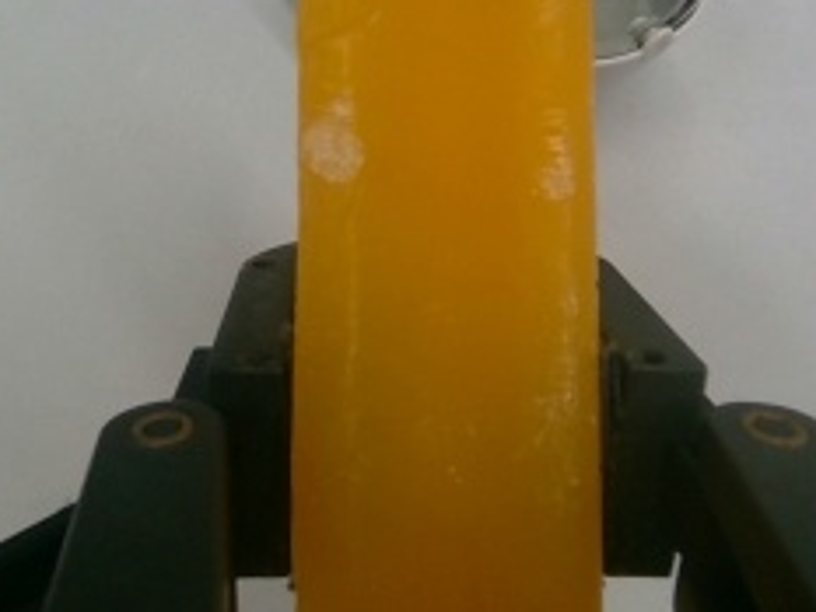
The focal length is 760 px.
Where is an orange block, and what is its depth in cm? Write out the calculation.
Pixel: (446, 519)
Endpoints: (299, 269), (593, 269)
Span in the image = 593 − 299 = 294 px
Actual span ≈ 2.9 cm
Depth = focal length × actual span ÷ span in the image = 760 × 2.9 ÷ 294 = 7.5 cm
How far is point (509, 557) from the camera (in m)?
0.071
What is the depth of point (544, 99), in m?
0.073
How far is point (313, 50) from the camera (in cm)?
7.6
